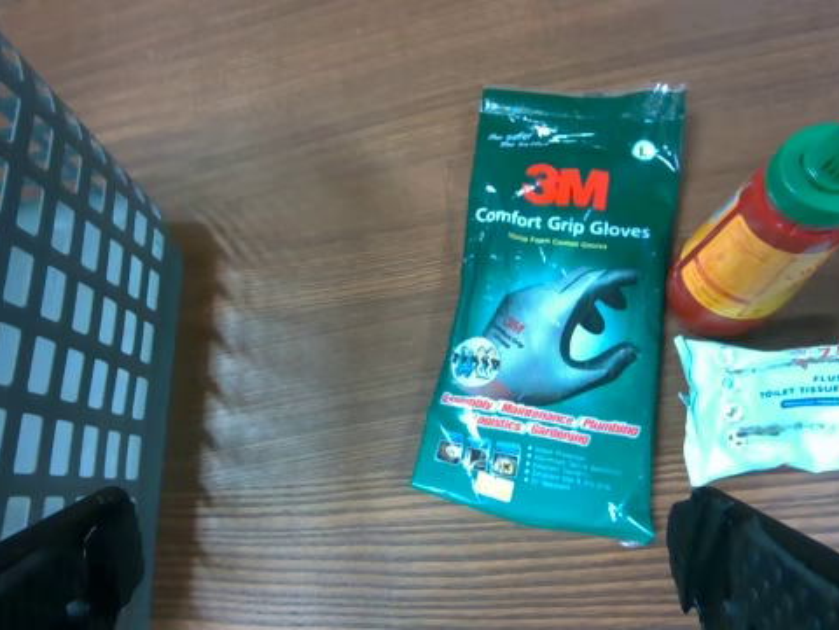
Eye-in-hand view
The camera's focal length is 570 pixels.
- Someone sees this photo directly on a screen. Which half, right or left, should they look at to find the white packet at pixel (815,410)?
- right
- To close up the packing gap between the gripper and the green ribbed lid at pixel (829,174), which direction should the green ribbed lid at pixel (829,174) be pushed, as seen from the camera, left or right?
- left
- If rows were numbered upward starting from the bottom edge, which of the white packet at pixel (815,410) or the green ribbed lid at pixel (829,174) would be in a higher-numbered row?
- the green ribbed lid
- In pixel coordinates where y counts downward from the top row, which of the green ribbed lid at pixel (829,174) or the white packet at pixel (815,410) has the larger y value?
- the white packet
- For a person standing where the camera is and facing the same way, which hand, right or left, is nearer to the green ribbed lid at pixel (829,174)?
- right
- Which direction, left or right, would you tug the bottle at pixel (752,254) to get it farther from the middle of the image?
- right
